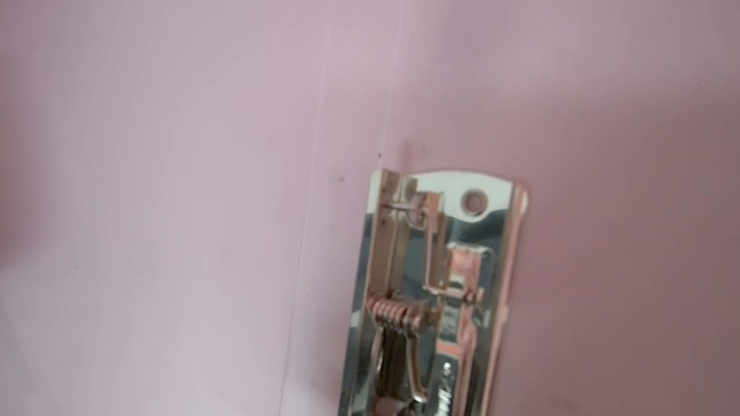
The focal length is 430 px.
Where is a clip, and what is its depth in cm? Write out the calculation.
Position in the image: (423, 332)
Opposite edges: (341, 385), (489, 410)
Size in pixels = √((489 − 341)² + (410 − 385)²) = 150 px
Physical size ≈ 3.2 cm
Distance = focal length × physical size / size in pixels = 430 × 3.2 / 150 = 9.2 cm
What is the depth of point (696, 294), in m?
0.077
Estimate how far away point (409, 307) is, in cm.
9.2
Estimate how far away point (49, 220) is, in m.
0.186
